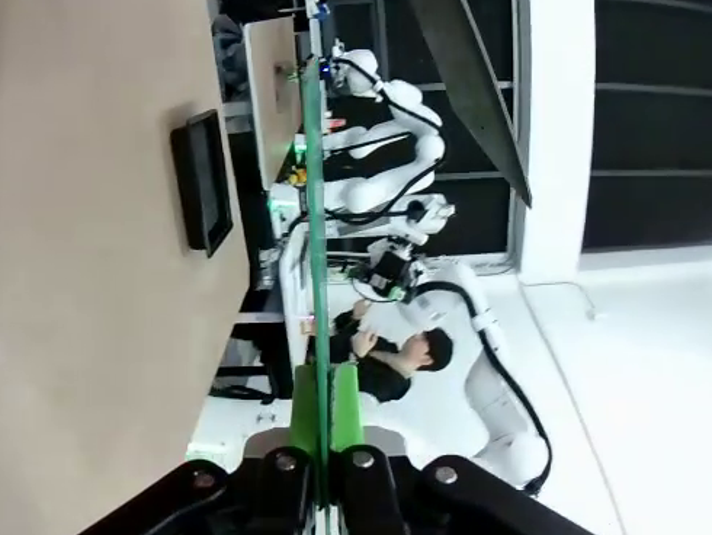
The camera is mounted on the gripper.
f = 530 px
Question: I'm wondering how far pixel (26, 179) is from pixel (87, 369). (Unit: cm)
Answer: 17.3 cm

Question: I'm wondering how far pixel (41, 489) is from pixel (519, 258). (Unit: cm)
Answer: 522.7 cm

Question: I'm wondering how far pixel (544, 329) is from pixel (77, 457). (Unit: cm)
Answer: 452.6 cm

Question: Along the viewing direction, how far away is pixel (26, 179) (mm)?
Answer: 328 mm

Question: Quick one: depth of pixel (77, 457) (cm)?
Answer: 37.3 cm

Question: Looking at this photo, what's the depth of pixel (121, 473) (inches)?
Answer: 17.5 in

